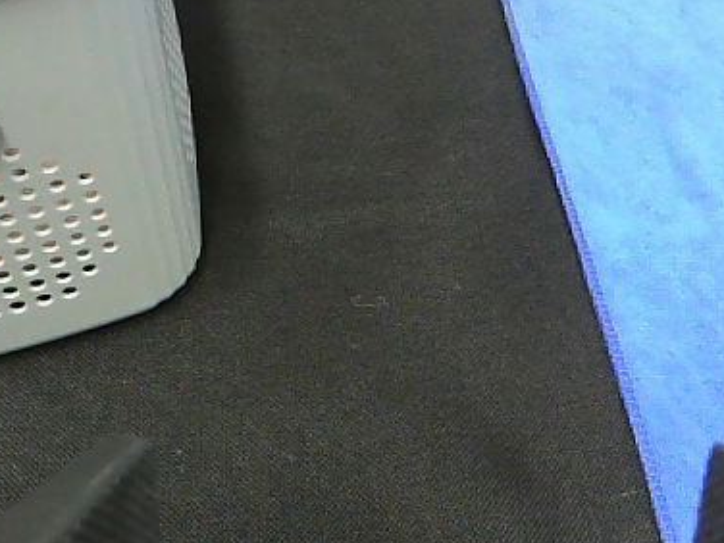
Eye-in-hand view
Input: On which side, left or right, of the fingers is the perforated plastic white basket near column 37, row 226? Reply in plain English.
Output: Left!
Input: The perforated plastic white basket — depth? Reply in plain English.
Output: The camera is 36.9 cm from the perforated plastic white basket.
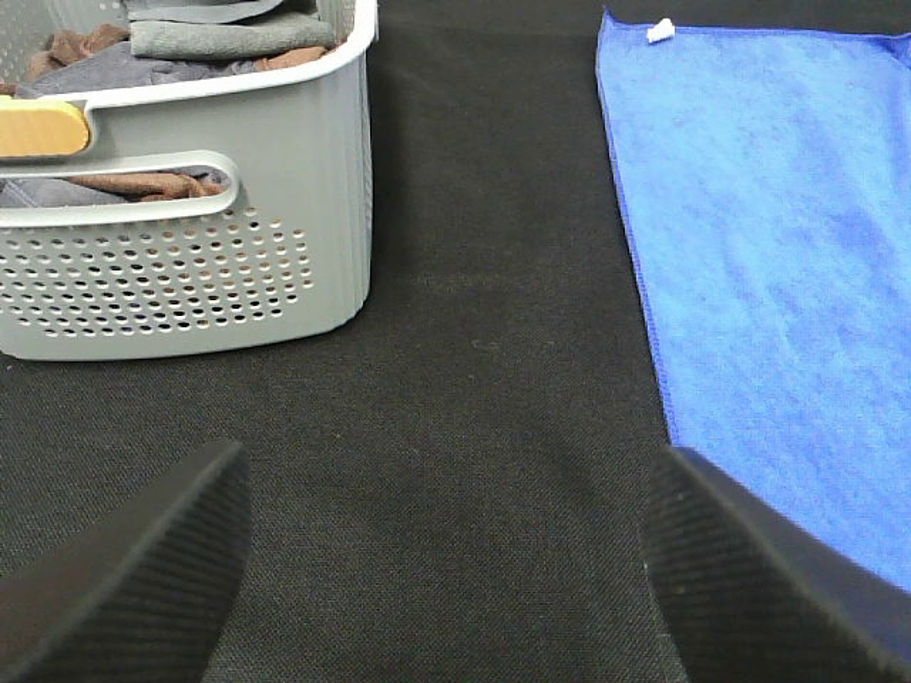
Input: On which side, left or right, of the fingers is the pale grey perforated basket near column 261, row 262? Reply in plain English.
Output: Left!
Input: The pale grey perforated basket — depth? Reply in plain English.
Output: The camera is 37.8 cm from the pale grey perforated basket.
